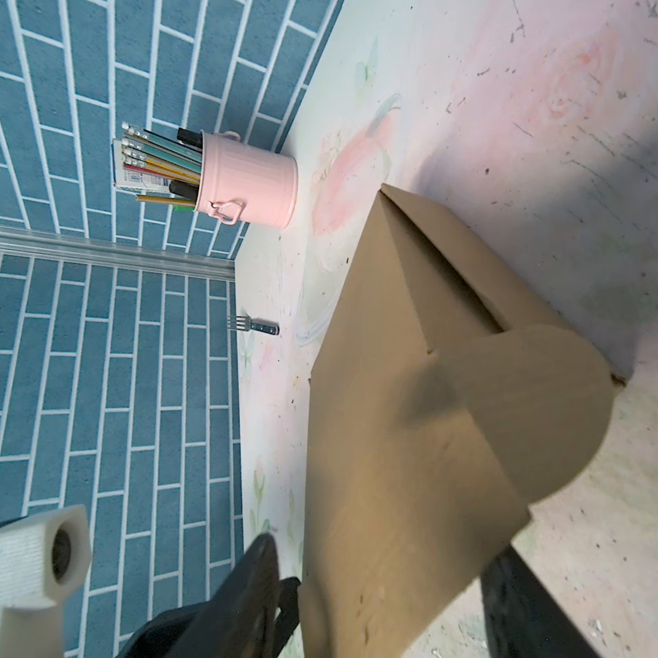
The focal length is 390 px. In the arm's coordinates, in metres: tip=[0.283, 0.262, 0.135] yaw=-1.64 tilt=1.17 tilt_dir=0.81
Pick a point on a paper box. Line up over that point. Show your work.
Paper box: at (460, 391)
Going straight down, the gripper lands at: (640, 490)
Error right in the picture: about 0.013 m (measured in the arm's xy plane; from this camera angle, the point appears left of the landing spot)
Error up in the picture: about 0.036 m
Picture right, in the arm's axes = (cos(yaw), sin(yaw)) = (cos(-1.64), sin(-1.64)) = (-0.069, -0.998)
Picture up, in the arm's axes = (-sin(yaw), cos(yaw)) = (0.998, -0.069)
Move = error right * picture right + error up * picture up = 0.013 * (-0.069, -0.998) + 0.036 * (0.998, -0.069) = (0.035, -0.015) m
Goal = tip + move = (0.283, 0.262) + (0.035, -0.015) = (0.318, 0.247) m
Length of the move = sqrt(0.035^2 + (-0.015)^2) = 0.038 m
Already lined up (within 0.02 m)? 0.038 >= 0.02, so no
